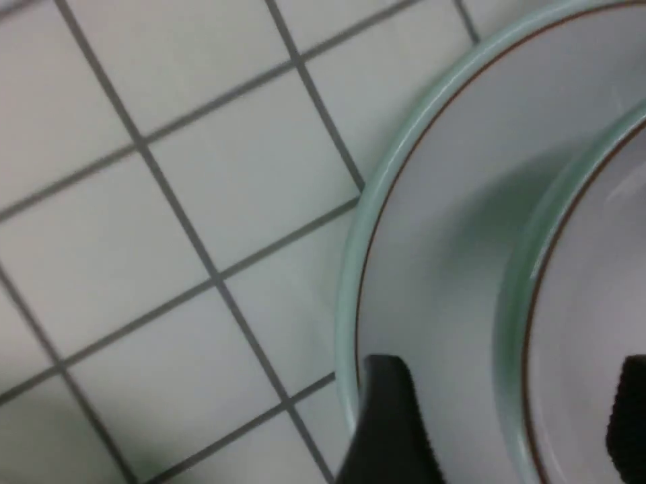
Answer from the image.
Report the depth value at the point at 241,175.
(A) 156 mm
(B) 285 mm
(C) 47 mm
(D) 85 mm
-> A
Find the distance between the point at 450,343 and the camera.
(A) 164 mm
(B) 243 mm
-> A
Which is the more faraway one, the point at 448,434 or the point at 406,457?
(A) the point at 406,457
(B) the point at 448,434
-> B
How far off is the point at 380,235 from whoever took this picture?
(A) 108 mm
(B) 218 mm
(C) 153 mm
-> C
